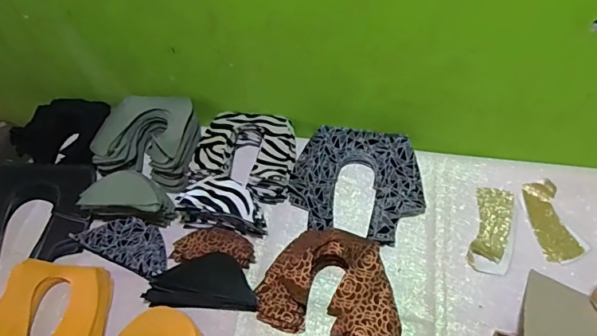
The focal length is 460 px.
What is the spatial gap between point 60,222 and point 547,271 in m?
0.714

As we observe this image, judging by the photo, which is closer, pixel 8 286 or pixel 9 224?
pixel 8 286

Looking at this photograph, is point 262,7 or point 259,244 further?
point 259,244

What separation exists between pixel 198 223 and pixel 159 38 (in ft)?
0.932

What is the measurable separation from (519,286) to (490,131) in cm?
22.3

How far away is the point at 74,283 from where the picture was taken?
2.098 feet

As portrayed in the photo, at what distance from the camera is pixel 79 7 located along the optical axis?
0.706m

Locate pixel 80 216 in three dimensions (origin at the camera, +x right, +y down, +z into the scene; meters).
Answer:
(-0.340, 0.077, 0.715)

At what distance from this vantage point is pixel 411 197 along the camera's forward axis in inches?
26.88

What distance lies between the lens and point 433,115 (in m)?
0.699

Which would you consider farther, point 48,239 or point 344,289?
point 48,239

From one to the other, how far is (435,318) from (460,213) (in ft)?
0.552

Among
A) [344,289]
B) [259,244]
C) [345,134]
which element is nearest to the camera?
[344,289]

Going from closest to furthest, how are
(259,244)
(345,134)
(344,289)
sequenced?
(344,289) < (259,244) < (345,134)

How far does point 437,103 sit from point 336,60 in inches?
6.43

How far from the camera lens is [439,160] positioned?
74.8 centimetres

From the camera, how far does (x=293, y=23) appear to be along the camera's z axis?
63.3 centimetres

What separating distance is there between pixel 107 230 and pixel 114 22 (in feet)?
1.064

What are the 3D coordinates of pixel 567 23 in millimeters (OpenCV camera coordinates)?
(312, -168, 532)

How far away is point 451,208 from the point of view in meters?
0.700

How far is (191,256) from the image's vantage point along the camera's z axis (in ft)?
2.175

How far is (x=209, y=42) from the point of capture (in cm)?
66.3

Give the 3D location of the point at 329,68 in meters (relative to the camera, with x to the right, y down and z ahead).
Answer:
(0.047, -0.150, 0.687)
